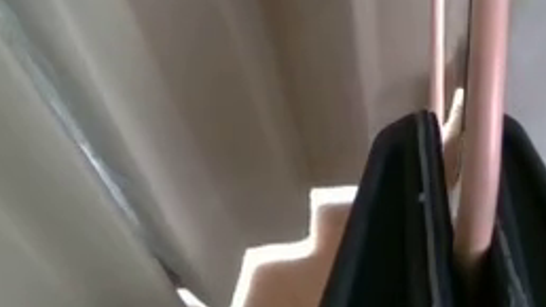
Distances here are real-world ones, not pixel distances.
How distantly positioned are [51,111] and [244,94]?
0.886 feet

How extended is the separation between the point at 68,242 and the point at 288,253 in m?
0.470

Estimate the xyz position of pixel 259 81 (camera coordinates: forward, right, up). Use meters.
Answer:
(1.024, -0.017, 0.105)

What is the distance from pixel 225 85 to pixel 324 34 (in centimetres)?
16.7

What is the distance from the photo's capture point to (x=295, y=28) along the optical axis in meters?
1.016

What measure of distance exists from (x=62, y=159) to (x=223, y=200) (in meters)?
0.338

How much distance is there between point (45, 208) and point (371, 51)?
53.4cm

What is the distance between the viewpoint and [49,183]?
947 mm

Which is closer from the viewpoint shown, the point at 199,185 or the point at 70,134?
the point at 70,134

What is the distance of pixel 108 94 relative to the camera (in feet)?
2.925

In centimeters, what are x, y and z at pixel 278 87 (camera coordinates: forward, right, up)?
(107.9, 1.1, 10.1)

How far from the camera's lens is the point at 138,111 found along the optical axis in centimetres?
94.3

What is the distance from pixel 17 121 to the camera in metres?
0.858

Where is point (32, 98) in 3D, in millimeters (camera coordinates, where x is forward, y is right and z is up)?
(842, -265, 62)

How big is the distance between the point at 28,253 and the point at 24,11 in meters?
0.388

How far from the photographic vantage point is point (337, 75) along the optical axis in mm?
1106

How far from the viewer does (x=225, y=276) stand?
1295mm

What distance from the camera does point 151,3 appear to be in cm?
86.1

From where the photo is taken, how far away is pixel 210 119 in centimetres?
104.5
